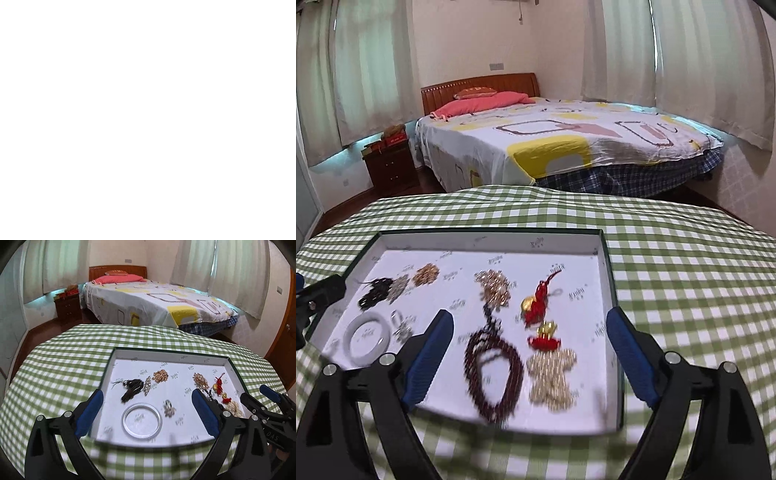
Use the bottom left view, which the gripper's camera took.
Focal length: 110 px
### Distance of point [220, 298] relative to the tray at [234, 367]? Use cm. Round it.
156 cm

### Tell me the distance from the viewpoint to point [125, 429]. Use cm. Round it.
16 cm

### I want to know how far the worktop at [55, 373] is from the camera. Use cm. Round it.
23 cm

### How far away from the viewer does the tray at [234, 367] sit? Use cm. Round it.
25 cm

